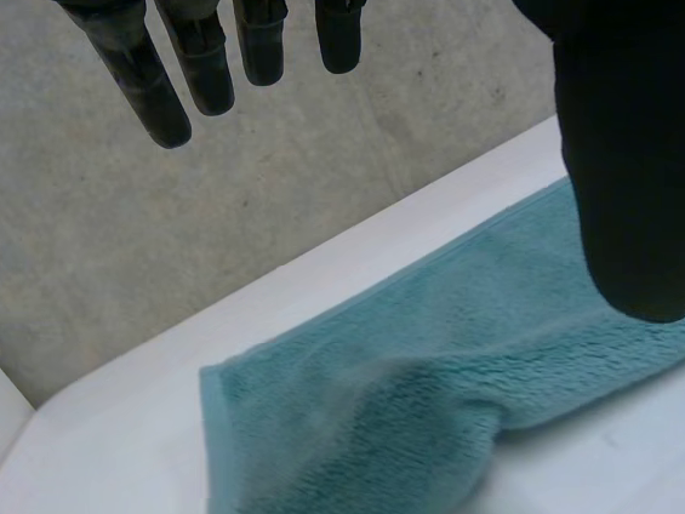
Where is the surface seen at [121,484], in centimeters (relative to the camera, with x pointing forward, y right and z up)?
(33.5, -15.4, -15.8)

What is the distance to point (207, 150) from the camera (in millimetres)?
620

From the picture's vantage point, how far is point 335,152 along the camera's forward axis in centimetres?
66.9

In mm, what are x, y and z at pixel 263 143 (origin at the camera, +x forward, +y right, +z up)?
(638, -105, 152)

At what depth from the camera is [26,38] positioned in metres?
0.541

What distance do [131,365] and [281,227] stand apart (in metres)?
0.257

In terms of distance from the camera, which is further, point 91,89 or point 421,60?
point 421,60

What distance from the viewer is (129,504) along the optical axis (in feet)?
1.006

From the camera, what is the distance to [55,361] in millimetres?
616

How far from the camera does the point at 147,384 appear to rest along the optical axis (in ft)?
1.607

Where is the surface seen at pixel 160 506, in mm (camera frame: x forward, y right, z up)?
(288, -109, -150)

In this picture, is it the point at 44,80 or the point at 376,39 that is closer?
the point at 44,80

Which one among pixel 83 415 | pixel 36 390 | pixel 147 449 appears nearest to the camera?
pixel 147 449

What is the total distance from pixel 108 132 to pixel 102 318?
0.774 ft

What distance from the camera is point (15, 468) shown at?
0.463 m

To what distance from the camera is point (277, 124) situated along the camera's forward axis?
0.639 m

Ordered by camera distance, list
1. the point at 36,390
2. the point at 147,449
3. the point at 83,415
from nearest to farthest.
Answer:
the point at 147,449 → the point at 83,415 → the point at 36,390

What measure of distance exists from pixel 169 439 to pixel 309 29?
52.1 cm

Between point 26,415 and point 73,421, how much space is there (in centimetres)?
12.8

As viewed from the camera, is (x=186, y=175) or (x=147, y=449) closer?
(x=147, y=449)

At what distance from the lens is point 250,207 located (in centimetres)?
65.0

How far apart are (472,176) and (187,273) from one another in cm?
41.4

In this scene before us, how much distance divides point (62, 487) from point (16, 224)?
0.342m
